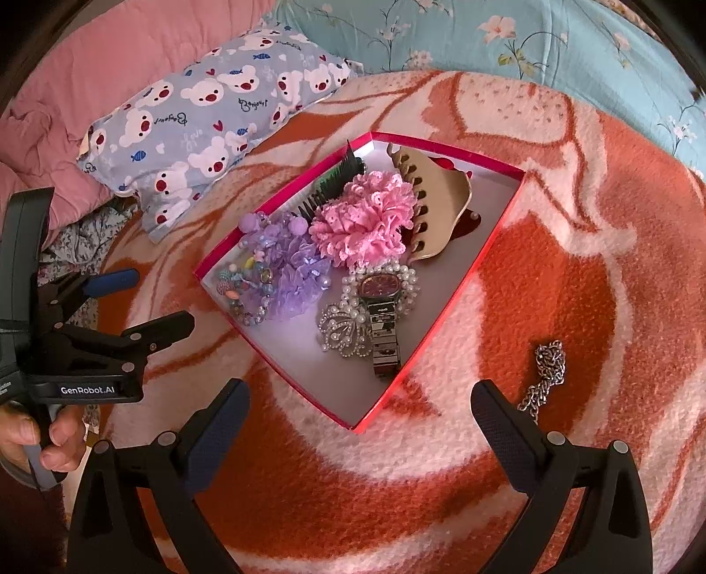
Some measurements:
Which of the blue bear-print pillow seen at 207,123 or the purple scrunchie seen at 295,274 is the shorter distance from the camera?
The purple scrunchie sits closer.
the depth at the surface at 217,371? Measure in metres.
The camera is 0.190 m from the surface at 217,371.
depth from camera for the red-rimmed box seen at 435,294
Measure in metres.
Roughly 0.192 m from the viewpoint.
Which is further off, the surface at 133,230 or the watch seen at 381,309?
I'd go with the surface at 133,230.
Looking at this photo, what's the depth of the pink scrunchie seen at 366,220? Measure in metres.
I'd say 0.194 m.
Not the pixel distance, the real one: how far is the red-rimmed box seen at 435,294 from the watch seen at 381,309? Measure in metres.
It's about 0.045 m.
